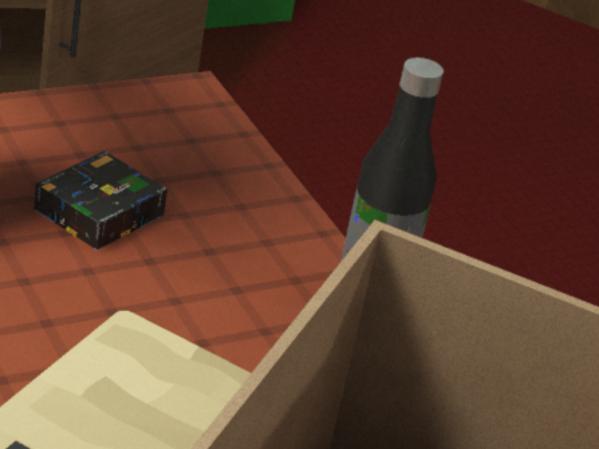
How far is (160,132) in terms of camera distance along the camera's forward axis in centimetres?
154.1

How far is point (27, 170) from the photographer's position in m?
1.452

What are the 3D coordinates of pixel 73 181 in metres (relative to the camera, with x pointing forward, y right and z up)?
(1.399, -0.194, 0.037)

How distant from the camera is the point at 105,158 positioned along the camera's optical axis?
4.710 ft

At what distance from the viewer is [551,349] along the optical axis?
1059 mm

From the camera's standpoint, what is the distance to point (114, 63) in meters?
2.963

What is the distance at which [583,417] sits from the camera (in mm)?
1074

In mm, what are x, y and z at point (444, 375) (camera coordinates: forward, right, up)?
(1105, 98, -102)

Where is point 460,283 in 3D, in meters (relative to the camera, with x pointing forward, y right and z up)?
(1.064, 0.104, -0.038)

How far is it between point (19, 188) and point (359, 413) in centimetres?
43.1

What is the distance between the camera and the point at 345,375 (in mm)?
1135

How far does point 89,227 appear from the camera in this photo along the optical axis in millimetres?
1366

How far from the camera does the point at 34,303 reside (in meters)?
1.300
